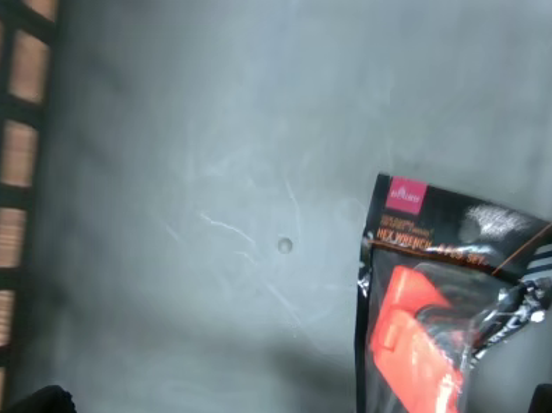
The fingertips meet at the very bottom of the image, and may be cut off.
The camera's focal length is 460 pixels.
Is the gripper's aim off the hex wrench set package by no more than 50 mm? no
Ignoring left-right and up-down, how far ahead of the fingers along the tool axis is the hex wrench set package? 88 mm
